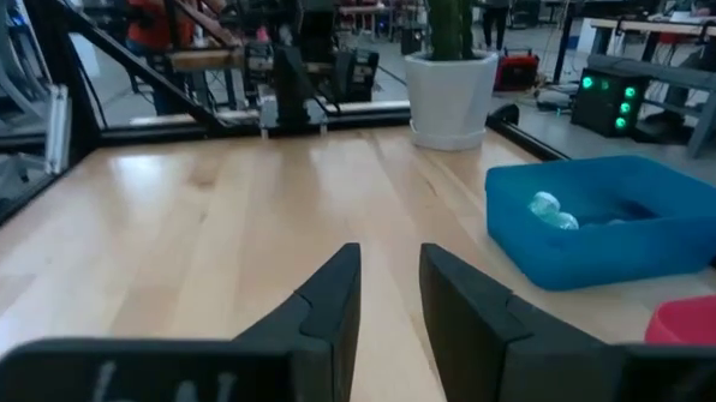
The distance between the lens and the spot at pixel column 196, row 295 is 33.0 centimetres.
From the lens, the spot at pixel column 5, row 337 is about 28.6 centimetres away.
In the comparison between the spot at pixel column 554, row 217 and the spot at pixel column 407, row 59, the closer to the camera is the spot at pixel column 554, row 217.
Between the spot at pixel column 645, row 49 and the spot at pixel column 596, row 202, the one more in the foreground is the spot at pixel column 596, row 202.
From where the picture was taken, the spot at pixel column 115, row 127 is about 72.3 centimetres away.
